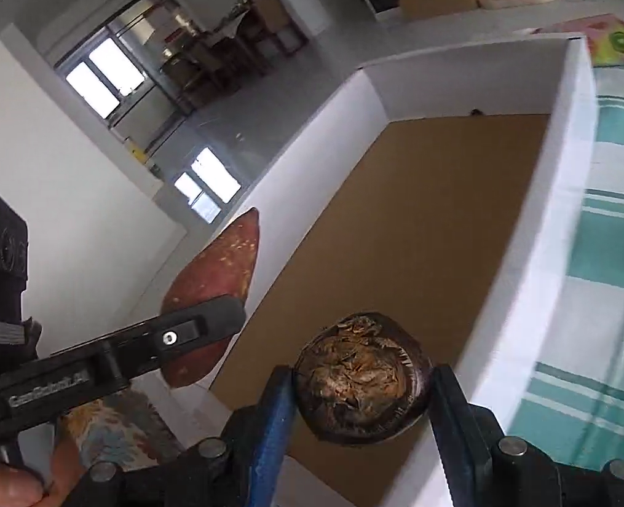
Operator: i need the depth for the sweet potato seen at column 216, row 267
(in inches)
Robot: The camera is 6.9 inches from the sweet potato seen at column 216, row 267.
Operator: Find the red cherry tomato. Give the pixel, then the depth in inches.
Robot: This image doesn't seem to have a red cherry tomato in it.
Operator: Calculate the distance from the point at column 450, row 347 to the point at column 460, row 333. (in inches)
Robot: Looks like 0.5 inches.
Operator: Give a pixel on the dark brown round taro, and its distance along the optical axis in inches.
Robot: column 362, row 388, 3.8 inches
